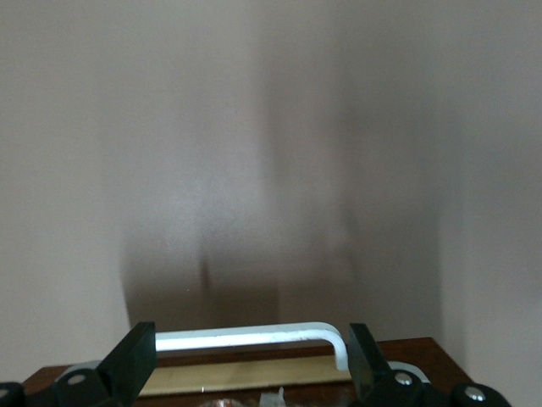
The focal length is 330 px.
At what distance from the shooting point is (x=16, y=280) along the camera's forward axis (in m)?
0.375

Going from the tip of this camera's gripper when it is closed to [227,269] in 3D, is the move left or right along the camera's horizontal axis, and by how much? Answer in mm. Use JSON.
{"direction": "left", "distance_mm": 42}

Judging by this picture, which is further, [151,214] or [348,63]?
[151,214]

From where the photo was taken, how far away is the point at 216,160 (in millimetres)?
353

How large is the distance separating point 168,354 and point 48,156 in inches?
10.03

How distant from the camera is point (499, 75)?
338 mm

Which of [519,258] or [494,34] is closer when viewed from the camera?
[494,34]

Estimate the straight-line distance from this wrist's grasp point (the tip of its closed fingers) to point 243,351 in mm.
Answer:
117

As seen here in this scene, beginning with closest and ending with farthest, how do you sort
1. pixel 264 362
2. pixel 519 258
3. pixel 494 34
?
pixel 264 362 → pixel 494 34 → pixel 519 258

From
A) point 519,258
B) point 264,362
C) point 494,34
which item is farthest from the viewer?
point 519,258

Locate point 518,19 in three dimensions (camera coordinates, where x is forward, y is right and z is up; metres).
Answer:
(0.331, 0.248, 0.189)

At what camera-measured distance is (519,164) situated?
34.9 centimetres

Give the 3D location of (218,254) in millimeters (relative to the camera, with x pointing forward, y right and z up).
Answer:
(367, -62, -53)

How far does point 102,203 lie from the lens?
0.361 m

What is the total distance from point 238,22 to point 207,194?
7.11 inches

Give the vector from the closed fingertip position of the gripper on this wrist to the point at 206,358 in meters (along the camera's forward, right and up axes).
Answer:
(0.095, -0.043, -0.057)

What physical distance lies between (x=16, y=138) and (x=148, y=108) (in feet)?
0.493

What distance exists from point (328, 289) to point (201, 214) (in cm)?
16.5

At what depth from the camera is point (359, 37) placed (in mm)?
335

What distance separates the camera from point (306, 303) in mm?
373

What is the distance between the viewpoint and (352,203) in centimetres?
35.7

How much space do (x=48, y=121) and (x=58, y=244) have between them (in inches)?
5.34

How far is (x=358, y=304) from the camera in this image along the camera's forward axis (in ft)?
1.222

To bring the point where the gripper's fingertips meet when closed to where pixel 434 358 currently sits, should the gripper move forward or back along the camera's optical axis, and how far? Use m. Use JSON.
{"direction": "forward", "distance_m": 0.096}

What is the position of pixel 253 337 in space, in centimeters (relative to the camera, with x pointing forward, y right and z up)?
(22.3, -1.4, -8.9)

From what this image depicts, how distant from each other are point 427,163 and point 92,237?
0.378 meters

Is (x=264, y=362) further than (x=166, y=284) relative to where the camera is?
No
